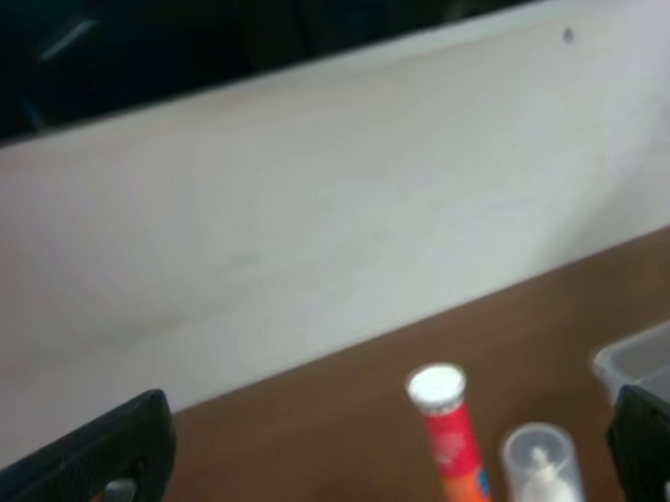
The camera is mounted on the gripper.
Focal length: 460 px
Question: What's the distance to the white cap located at (437, 382) from the camera position in cm? Return JSON.
Answer: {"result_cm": 27.7}

Question: To center the gripper on the white cap located at (437, 382), go left or right? Return JSON.
Answer: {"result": "right"}

